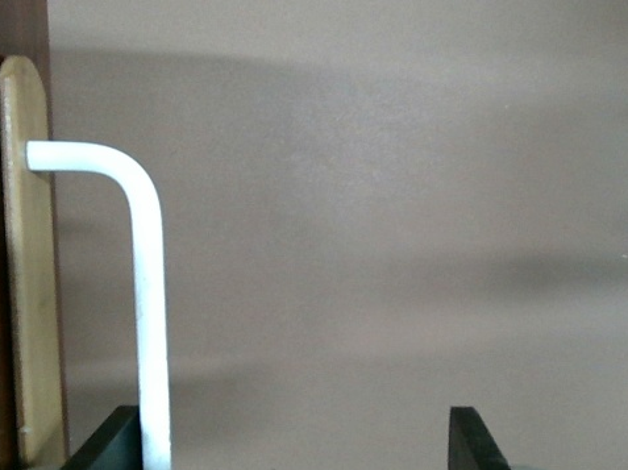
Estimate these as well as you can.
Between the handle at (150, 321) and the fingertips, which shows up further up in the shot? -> the handle at (150, 321)
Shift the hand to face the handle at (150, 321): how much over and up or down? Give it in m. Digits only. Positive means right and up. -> [-0.03, 0.05]
